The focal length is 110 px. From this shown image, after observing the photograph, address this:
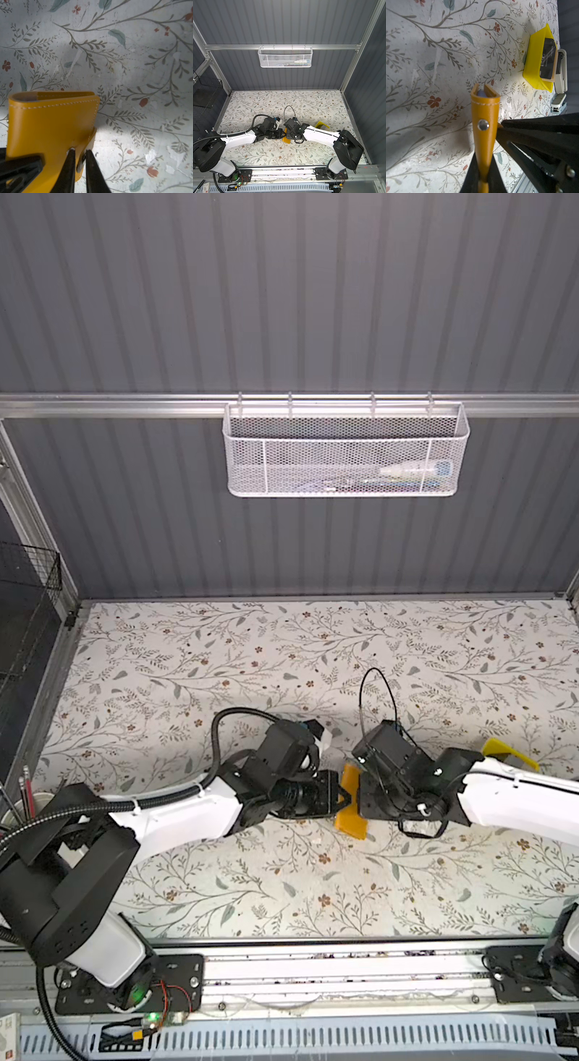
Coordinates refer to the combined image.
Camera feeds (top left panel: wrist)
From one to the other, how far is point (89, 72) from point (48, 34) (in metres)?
0.076

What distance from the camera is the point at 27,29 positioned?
0.142m

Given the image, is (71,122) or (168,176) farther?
(168,176)

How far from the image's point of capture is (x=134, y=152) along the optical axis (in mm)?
143

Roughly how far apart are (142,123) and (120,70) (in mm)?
64

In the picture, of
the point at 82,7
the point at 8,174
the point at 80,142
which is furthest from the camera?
the point at 82,7

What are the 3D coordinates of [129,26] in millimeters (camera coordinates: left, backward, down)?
(-37, -128, -75)

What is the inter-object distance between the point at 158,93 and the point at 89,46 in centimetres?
9.6

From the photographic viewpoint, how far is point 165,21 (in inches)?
4.89

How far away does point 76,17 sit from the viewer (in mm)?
133

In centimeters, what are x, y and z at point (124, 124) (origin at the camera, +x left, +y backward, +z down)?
(-3.3, -14.1, 3.2)

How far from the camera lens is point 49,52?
0.466 ft

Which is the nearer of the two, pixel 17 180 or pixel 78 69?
pixel 17 180

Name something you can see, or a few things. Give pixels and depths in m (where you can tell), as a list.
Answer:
- strap (91, 134)
- card holder (52, 120): 0.077 m
- snap button (81, 163)

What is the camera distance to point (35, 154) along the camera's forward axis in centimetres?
8.1

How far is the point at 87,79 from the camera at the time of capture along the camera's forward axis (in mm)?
140

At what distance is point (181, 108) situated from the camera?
13.2 cm

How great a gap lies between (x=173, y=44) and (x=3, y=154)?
7.26 inches
